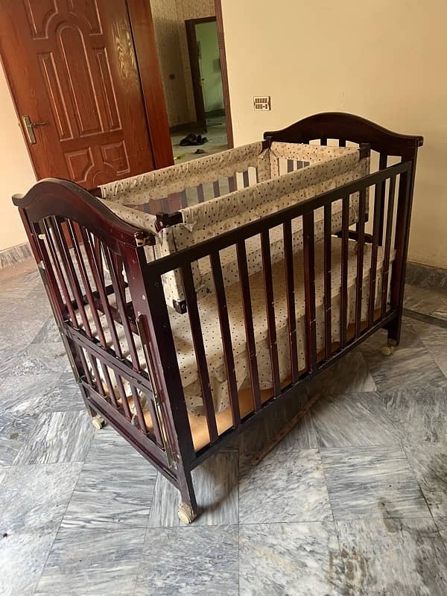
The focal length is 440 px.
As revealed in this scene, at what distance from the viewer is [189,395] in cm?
128

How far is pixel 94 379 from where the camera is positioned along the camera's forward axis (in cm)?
160

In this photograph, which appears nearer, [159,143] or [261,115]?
[261,115]

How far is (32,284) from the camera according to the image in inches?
120

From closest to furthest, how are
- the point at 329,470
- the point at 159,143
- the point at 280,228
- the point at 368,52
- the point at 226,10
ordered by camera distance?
1. the point at 329,470
2. the point at 280,228
3. the point at 368,52
4. the point at 226,10
5. the point at 159,143

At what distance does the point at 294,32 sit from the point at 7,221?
7.77 feet

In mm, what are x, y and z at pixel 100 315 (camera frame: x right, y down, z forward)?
(-456, 65, 1633)

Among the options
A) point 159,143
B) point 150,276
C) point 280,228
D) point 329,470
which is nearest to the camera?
point 150,276

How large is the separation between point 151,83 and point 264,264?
9.77ft

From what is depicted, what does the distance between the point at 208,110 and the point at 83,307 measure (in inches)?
350

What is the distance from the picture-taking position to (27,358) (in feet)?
7.31

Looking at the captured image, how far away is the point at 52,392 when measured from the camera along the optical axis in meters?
1.97

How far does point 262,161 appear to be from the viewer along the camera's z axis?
2.08 m

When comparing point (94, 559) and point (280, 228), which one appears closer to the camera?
point (94, 559)

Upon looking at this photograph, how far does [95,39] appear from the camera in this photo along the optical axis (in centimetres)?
320

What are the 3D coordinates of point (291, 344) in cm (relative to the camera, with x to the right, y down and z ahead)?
(22, 15, 145)

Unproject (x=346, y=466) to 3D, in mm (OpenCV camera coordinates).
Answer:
(404, 556, 1448)

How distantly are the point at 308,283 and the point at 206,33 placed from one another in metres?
8.79

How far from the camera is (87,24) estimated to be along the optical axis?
314cm

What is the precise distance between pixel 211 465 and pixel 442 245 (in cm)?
165

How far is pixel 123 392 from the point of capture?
54.7 inches

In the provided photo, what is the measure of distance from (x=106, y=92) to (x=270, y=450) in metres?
2.97

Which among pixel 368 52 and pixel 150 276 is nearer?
pixel 150 276
